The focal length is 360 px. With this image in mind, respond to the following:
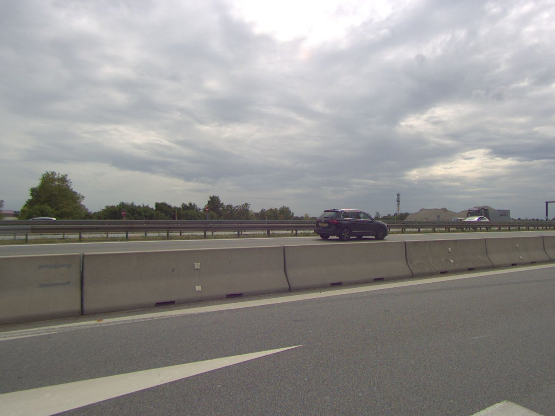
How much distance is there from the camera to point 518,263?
10.9 meters

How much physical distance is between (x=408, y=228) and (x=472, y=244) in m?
18.6

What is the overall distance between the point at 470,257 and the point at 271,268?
255 inches

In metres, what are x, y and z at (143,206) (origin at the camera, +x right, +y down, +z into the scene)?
(-21.46, -0.20, 56.36)

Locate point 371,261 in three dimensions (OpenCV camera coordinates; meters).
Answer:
(2.12, 1.16, 8.14)

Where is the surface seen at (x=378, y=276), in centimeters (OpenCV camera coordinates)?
(226, 147, 810)

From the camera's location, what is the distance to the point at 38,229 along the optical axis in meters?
14.7

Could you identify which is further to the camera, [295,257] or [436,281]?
[436,281]

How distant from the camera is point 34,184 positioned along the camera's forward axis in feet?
199

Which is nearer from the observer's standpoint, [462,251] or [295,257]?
[295,257]

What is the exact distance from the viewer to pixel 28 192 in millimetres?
60219

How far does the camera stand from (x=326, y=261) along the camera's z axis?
7.49 metres

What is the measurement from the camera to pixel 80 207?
66.4 metres

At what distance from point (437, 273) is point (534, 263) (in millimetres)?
4288

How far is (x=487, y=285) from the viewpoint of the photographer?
7393mm

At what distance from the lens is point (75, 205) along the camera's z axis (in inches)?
2451

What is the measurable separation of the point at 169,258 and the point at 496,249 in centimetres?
991

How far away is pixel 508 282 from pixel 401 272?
2.12 m

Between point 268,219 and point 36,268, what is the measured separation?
1659cm

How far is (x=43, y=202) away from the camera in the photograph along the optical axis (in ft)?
177

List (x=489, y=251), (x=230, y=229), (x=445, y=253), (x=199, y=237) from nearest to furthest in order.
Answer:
1. (x=445, y=253)
2. (x=489, y=251)
3. (x=199, y=237)
4. (x=230, y=229)

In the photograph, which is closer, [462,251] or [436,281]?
[436,281]

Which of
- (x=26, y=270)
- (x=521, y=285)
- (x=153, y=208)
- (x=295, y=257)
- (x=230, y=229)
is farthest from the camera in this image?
(x=153, y=208)
